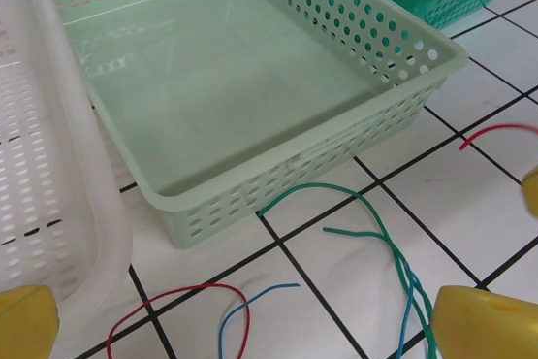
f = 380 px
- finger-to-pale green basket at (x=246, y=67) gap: 0.322 m
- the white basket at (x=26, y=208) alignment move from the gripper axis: left 0.162 m, down 0.084 m
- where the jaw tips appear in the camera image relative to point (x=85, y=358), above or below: above
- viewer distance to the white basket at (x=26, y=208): 0.286 m
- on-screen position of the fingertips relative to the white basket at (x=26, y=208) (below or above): below
